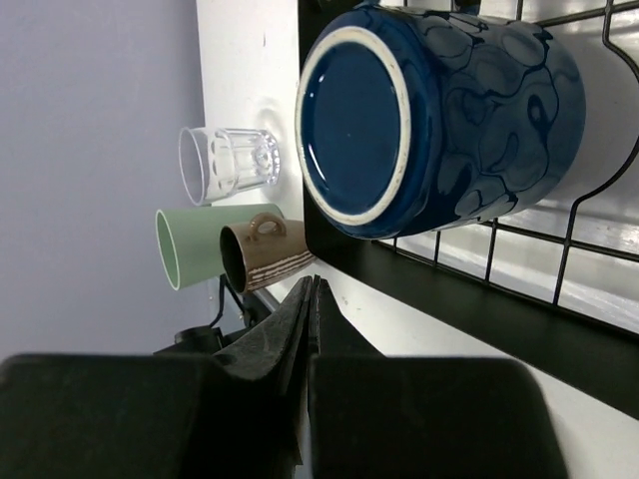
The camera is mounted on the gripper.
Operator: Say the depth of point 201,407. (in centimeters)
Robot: 3cm
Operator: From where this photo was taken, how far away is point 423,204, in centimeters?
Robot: 13cm
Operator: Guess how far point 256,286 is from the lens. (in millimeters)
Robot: 359mm
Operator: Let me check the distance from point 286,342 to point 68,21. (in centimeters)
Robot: 63cm
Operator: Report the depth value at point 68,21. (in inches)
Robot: 20in
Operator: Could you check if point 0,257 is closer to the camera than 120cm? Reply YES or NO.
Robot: YES
